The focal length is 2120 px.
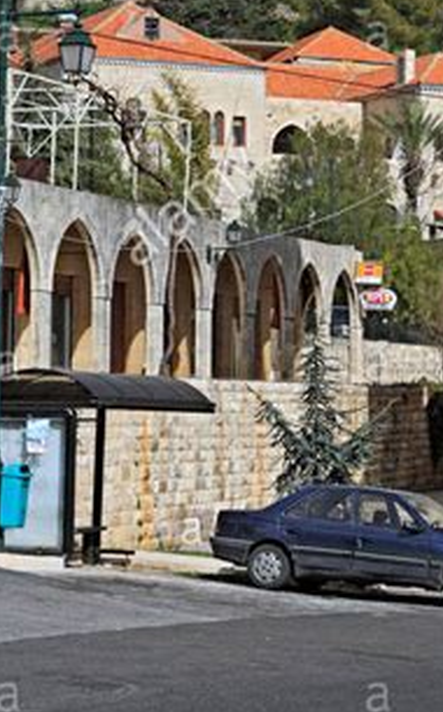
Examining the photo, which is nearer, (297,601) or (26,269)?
(297,601)

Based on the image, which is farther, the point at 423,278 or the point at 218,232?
the point at 423,278

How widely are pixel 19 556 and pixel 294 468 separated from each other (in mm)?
11347

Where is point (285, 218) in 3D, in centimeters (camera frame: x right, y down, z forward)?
(193, -415, 6382)

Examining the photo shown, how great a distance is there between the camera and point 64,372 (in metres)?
24.8

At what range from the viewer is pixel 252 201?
6879 cm

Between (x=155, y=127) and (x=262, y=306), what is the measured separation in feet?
83.8

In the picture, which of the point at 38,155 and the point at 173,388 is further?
the point at 38,155

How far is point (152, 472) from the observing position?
3194 centimetres

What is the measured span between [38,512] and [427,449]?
22949mm

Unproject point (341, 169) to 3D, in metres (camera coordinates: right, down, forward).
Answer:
(3.93, -6.12, 69.19)

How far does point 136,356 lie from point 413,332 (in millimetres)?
21839

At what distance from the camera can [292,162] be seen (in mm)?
71081

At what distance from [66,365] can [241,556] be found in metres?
13.4

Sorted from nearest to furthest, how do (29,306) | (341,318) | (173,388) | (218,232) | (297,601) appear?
(297,601)
(173,388)
(29,306)
(218,232)
(341,318)

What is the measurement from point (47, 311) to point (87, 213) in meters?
2.58

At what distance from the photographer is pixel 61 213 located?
3268 cm

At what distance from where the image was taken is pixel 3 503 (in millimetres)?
24201

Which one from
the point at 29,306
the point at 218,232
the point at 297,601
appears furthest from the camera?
the point at 218,232

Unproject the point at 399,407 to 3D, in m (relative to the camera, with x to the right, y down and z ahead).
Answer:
(3.73, 1.08, 44.26)

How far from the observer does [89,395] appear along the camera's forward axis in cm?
2423

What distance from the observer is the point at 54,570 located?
22.9 meters

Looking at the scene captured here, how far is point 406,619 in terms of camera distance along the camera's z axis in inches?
809
